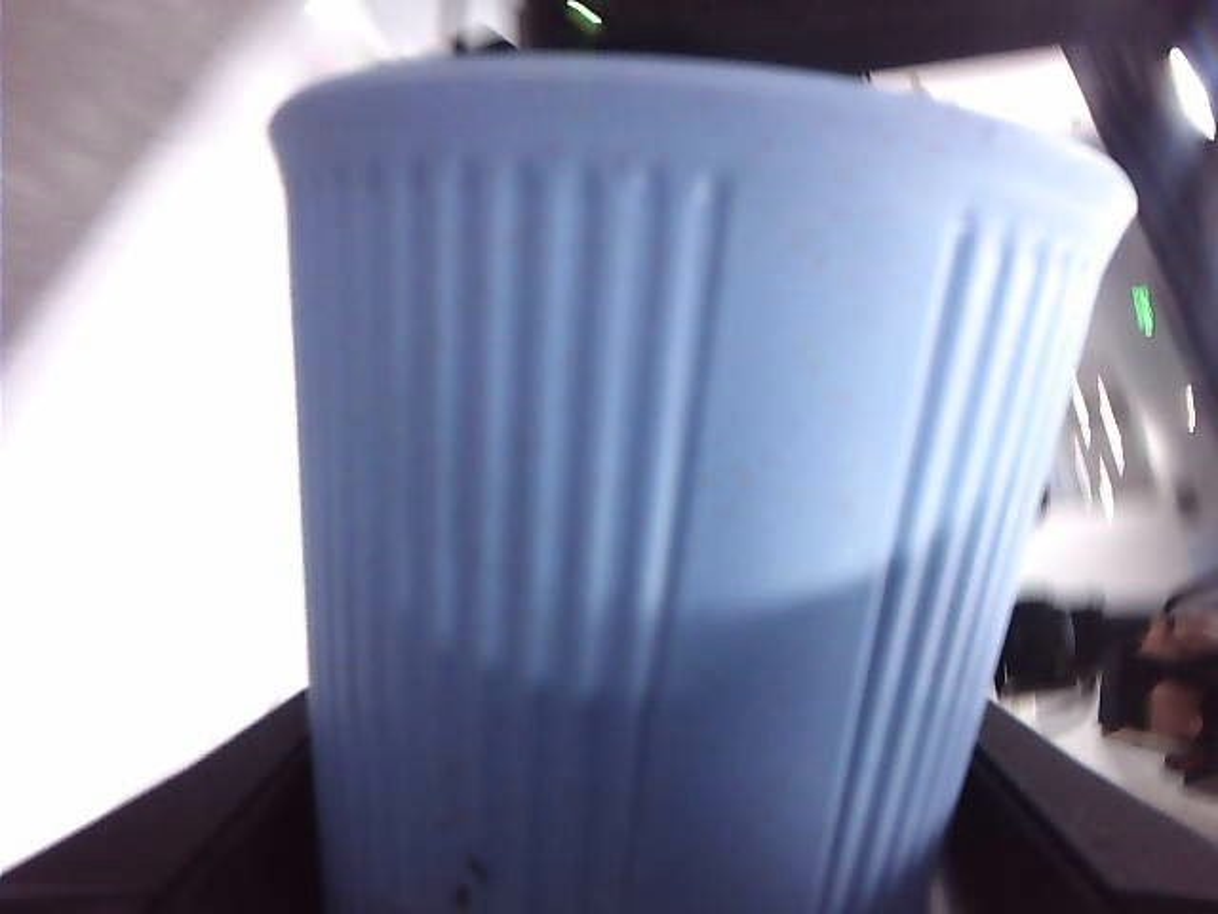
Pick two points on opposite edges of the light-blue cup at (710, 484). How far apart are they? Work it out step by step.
Actual span ~ 5.9 cm
Edges: (303, 484), (1040, 484)
Span in pixels = 1040 - 303 = 737 px
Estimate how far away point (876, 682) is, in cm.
6.6
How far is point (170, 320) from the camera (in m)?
0.265
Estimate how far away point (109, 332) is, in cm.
24.4
